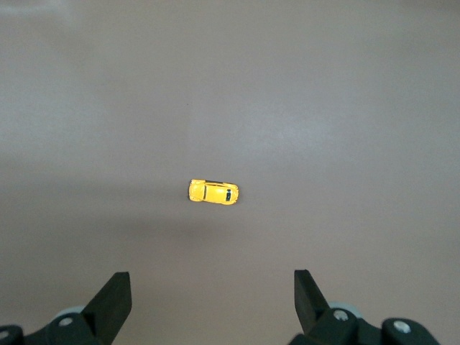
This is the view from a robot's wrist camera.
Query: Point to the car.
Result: (x=213, y=191)
